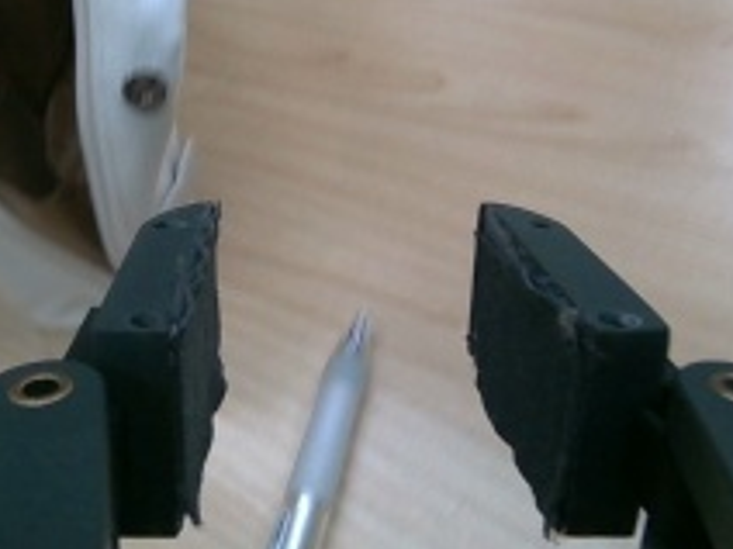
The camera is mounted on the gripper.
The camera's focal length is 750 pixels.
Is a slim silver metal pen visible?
yes
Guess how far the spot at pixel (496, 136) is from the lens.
25.8 cm
